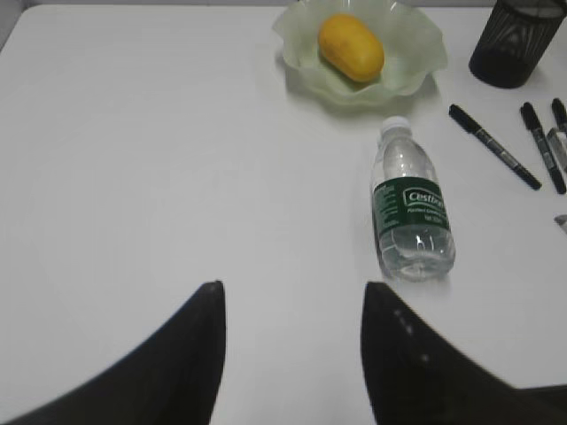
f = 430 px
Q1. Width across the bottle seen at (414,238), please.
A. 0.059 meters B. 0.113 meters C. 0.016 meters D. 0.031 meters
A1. A

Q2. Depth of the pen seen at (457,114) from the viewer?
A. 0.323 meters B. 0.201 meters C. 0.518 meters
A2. C

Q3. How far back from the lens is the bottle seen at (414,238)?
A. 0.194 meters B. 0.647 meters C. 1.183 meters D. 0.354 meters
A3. D

